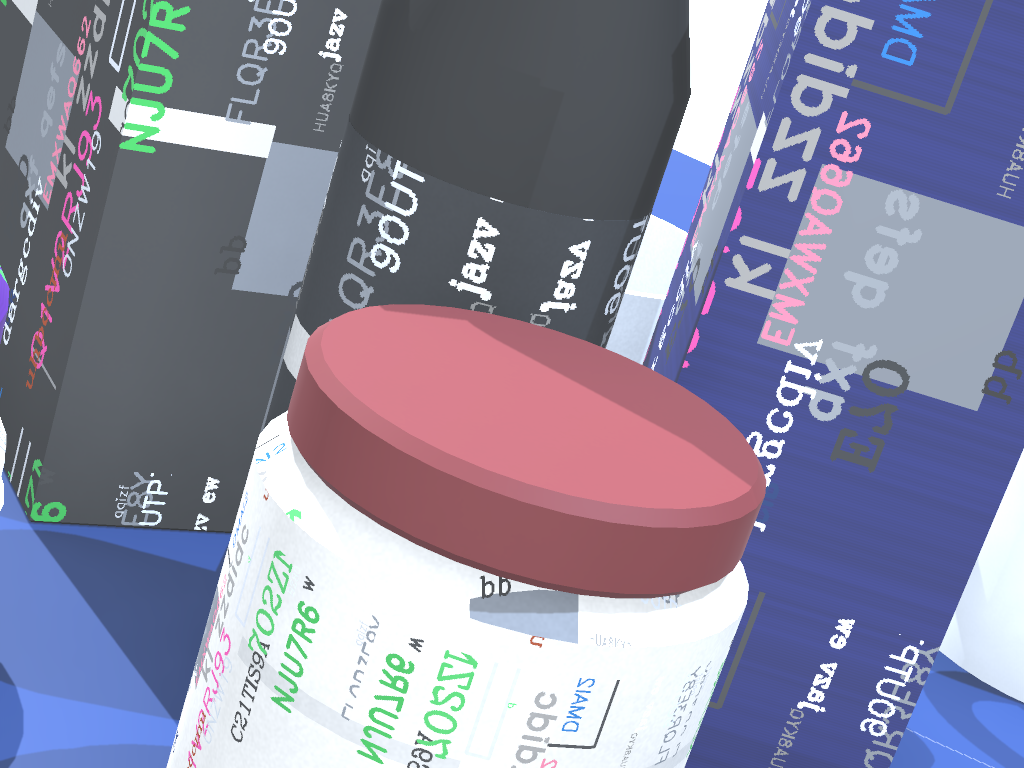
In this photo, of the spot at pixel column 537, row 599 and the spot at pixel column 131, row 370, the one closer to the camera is the spot at pixel column 537, row 599.
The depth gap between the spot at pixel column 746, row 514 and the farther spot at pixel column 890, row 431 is 0.084 metres.
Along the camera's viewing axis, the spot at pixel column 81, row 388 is 0.434 metres out.
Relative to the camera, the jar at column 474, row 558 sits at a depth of 0.286 metres.
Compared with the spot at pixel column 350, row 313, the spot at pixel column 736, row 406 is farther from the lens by 0.060 metres.
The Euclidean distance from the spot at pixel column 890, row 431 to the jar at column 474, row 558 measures 0.128 metres.
